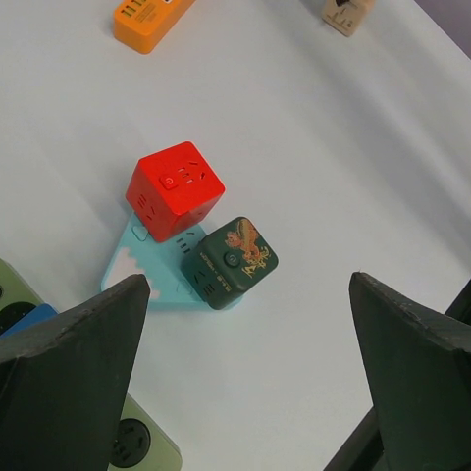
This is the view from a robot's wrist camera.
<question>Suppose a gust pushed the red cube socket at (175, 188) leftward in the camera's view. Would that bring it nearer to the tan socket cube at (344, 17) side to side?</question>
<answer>no</answer>
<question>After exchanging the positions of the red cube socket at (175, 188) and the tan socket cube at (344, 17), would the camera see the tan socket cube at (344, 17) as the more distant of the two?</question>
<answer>no</answer>
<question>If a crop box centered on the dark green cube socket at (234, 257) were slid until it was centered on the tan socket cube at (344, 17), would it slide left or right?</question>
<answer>right</answer>
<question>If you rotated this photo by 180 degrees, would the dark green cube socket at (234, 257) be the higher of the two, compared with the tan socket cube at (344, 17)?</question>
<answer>yes</answer>
